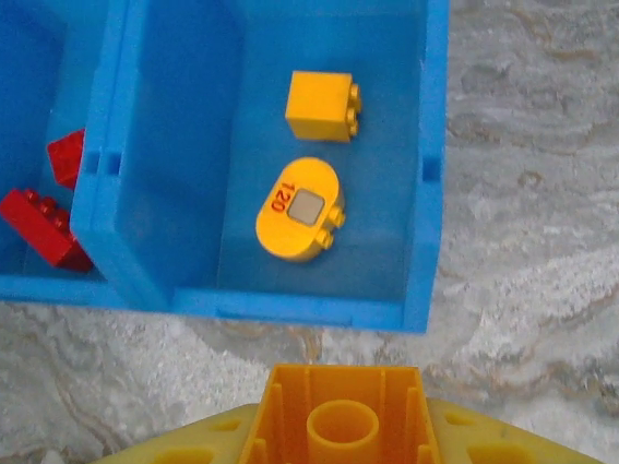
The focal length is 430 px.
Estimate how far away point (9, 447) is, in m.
0.30
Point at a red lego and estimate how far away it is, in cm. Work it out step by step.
Pixel: (35, 217)
Edge pixels: (11, 191), (89, 269)
Apparent size = sqrt((89 - 11)**2 + (269 - 191)**2) = 110 px
Actual size ~ 7.2 cm
Depth = focal length * actual size / apparent size = 430 * 7.2 / 110 = 28.1 cm
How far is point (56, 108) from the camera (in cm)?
32.8
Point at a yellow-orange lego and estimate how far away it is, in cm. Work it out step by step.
Pixel: (324, 104)
Edge pixels: (288, 104), (361, 108)
Apparent size = sqrt((361 - 288)**2 + (108 - 104)**2) = 73 px
Actual size ~ 4.9 cm
Depth = focal length * actual size / apparent size = 430 * 4.9 / 73 = 28.9 cm
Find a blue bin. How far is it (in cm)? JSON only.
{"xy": [193, 146], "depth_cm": 25.1}
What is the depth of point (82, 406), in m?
0.30
